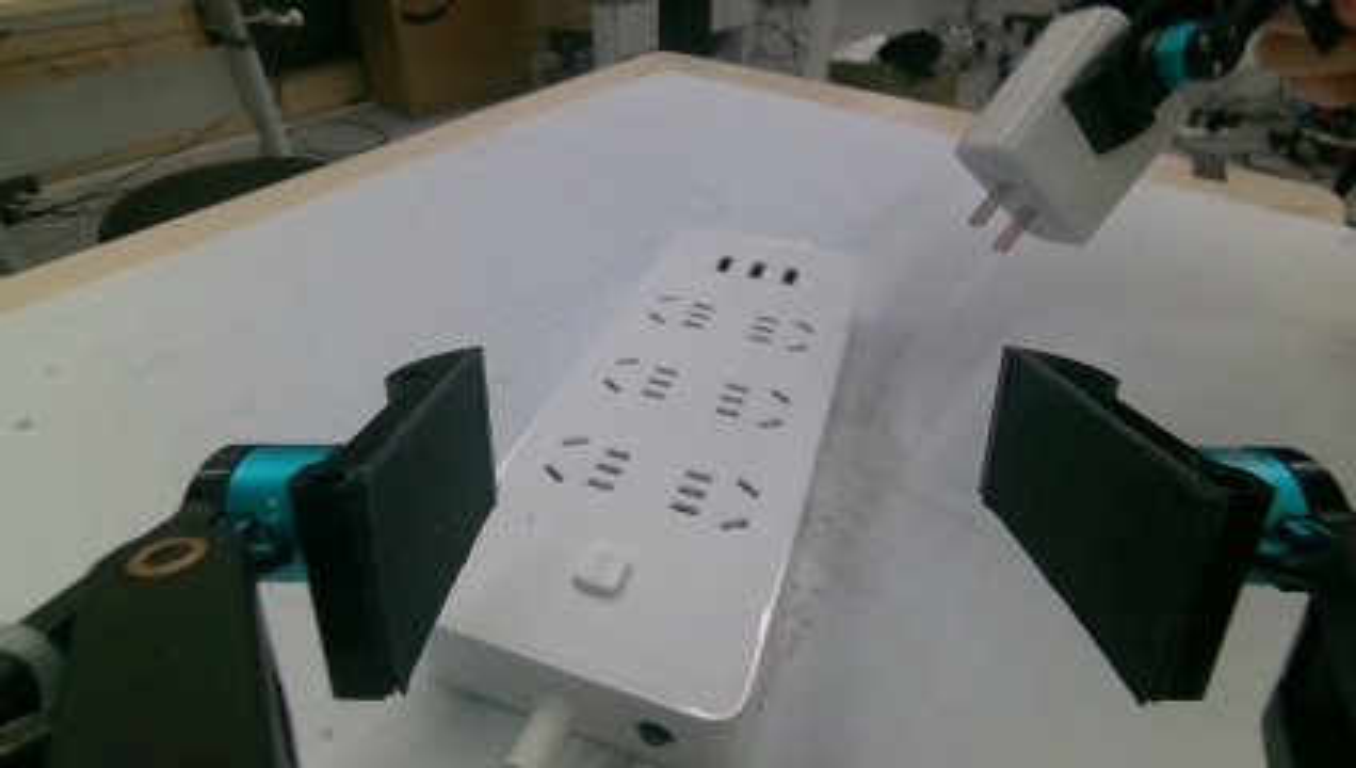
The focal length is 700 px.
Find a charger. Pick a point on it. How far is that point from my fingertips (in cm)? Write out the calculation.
Where the fingertips would meet: pixel (741, 423), depth ≈ 11.2 cm
Charger: pixel (1056, 184), depth ≈ 19.9 cm
Forward = object depth - fingertip depth = 19.9 - 11.2 = 8.7 cm
Right of the fingertips ≈ 10.0 cm
Down from the fingertips ≈ -6.4 cm
Distance = √(forward² + right² + down²) = √(8.7² + 10.0² + (-6.4)²) = 14.7 cm
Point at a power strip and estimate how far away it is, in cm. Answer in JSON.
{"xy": [609, 609], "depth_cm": 16.2}
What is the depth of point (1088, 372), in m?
0.092
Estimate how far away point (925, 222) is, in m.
0.409
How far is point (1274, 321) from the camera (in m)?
0.328
